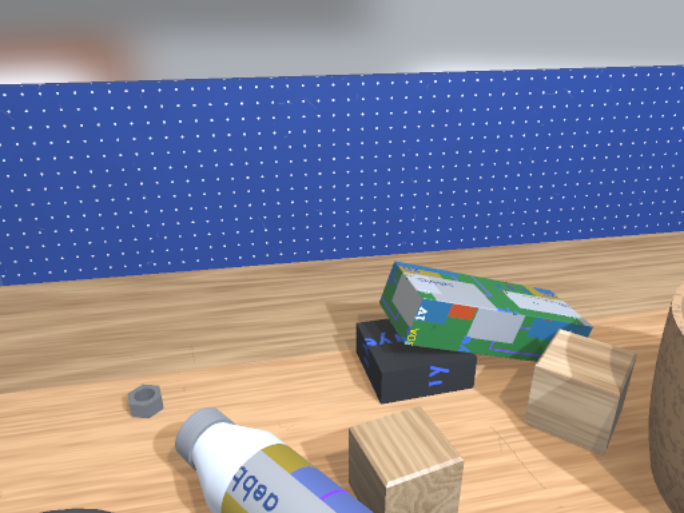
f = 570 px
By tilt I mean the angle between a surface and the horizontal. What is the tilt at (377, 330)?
0 deg.
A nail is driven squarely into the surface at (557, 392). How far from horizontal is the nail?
0 deg.
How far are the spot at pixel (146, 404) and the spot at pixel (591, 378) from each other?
259 millimeters.
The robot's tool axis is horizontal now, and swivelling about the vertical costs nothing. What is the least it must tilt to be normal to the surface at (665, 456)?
9 deg.
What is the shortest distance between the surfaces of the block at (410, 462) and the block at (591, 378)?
75 millimeters.
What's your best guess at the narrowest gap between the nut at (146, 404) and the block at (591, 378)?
223 millimeters.
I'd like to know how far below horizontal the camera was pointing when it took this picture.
26 deg.
